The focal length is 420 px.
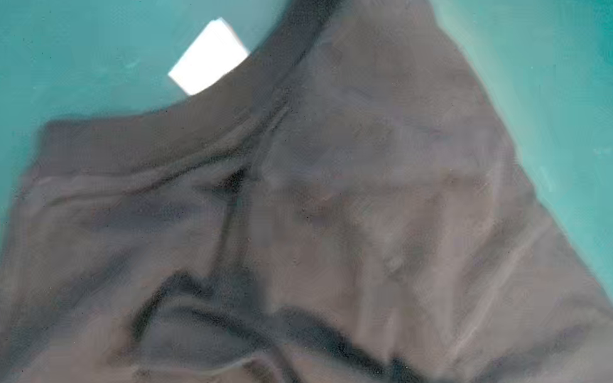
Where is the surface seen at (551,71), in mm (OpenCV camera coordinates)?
(144, -65, 286)

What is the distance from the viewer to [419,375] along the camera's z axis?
0.22 meters

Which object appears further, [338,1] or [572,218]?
[572,218]

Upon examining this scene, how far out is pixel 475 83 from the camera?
0.23m

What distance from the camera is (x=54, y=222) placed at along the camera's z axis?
0.14 metres

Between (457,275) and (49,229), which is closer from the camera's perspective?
(49,229)

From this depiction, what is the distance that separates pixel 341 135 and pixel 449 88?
2.66 inches

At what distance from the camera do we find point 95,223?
151 millimetres

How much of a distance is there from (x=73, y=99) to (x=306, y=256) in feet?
0.37

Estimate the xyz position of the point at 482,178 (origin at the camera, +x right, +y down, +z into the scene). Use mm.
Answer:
(88, -5, 233)

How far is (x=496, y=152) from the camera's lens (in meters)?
0.24

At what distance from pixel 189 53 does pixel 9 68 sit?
69mm

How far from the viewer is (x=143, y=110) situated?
168mm

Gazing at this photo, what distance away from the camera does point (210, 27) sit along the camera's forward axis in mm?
184

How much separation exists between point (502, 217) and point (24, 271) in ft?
0.78

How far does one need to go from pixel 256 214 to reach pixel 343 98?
0.206ft

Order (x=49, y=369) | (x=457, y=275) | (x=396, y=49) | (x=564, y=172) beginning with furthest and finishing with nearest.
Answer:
(x=564, y=172), (x=457, y=275), (x=396, y=49), (x=49, y=369)

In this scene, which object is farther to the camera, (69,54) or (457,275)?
(457,275)

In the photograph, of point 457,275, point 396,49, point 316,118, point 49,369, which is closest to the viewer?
point 49,369

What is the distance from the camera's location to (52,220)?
14.4 centimetres

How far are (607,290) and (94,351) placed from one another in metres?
0.32

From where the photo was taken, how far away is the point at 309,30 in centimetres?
20.0

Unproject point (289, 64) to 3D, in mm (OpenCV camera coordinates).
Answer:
(-9, -52, 193)
